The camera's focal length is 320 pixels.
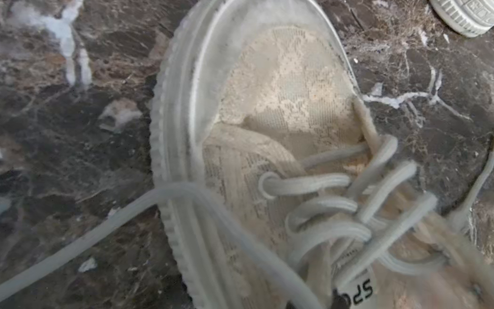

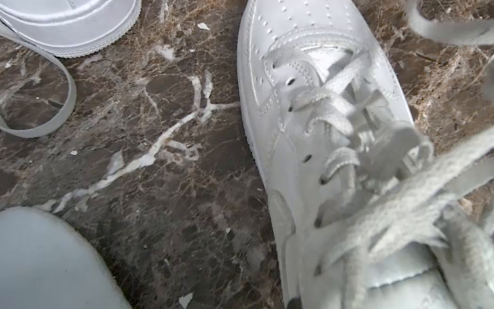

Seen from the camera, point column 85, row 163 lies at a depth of 206 mm.
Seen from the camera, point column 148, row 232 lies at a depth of 194 mm.
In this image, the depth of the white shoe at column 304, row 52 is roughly 142 mm.
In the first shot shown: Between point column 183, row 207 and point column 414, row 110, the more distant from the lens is point column 414, row 110.
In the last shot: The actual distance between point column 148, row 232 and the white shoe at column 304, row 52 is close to 126 mm.
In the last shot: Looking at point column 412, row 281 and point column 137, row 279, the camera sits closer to point column 412, row 281.
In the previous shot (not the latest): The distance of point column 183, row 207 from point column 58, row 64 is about 82 mm.
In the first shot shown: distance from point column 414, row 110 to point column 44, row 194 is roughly 218 mm
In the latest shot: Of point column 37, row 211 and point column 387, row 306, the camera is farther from point column 37, row 211.
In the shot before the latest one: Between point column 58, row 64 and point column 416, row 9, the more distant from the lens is point column 416, row 9.
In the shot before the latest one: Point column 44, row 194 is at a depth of 141 mm.
